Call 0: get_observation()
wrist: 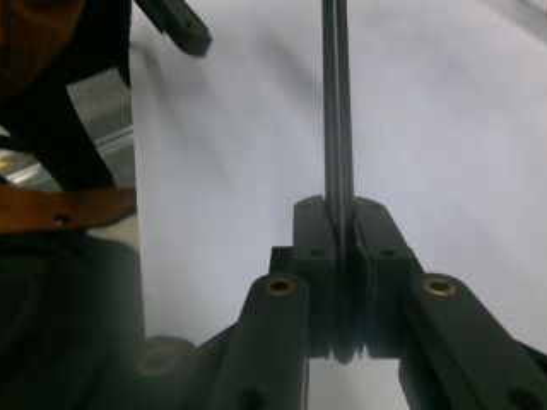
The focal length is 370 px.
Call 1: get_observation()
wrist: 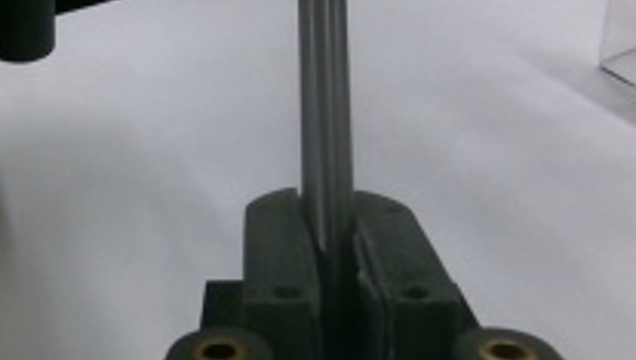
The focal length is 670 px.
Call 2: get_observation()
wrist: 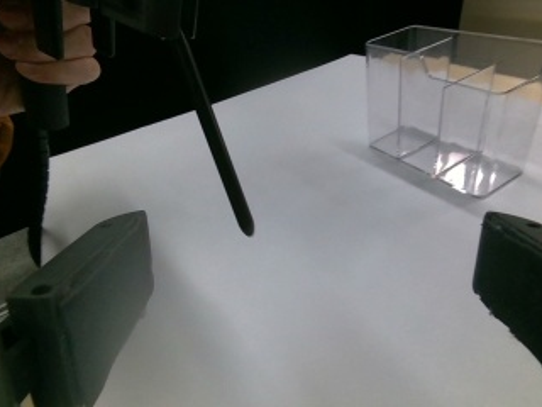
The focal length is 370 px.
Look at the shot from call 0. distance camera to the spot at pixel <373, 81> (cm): 25.7
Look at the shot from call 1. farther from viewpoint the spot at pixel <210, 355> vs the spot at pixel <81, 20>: spot at pixel <81, 20>
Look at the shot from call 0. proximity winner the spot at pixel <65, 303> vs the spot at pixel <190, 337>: spot at pixel <190, 337>
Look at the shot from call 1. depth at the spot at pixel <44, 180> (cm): 31.9
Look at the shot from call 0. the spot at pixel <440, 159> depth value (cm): 20.8
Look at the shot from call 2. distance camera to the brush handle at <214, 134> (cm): 16.2
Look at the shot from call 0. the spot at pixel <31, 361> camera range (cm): 23.2
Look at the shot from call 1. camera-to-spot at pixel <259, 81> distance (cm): 36.8
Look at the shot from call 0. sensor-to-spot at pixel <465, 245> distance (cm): 17.7
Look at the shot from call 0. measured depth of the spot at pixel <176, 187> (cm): 25.0
